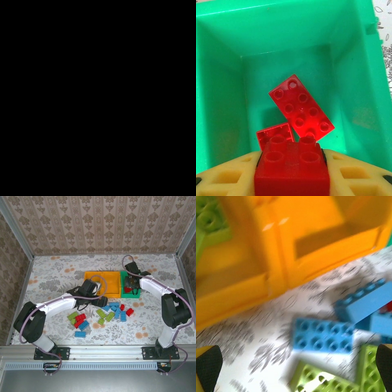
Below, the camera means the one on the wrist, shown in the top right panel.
Please tell me the depth of the green container seen at [215, 81] as seen from the camera. (Unit: metres) No need to be exact. Reply in plain English. The green container seen at [215, 81] lies at roughly 0.12 meters from the camera.
Which is farther from the spot the photo was taken from, pixel [386, 172] or pixel [295, 69]? Reply in plain English. As for pixel [386, 172] and pixel [295, 69], the farther away is pixel [295, 69].
Please identify which of pixel [280, 49] and the red lego seen at [292, 163] is nearest the camera. Reply in plain English. Comparing how far pixel [280, 49] and the red lego seen at [292, 163] are from the camera, the nearer is the red lego seen at [292, 163].
Estimate the camera's range to pixel [306, 80]. (Unit: metres) No need to be exact. Reply in plain English. Along the camera's viewing axis, pixel [306, 80] is 0.17 meters out.
Checking: how far is the green container seen at [215, 81] from pixel [280, 49] (metres)? No need to be exact. Reply in plain English. Measured point to point, the green container seen at [215, 81] and pixel [280, 49] are 0.08 meters apart.
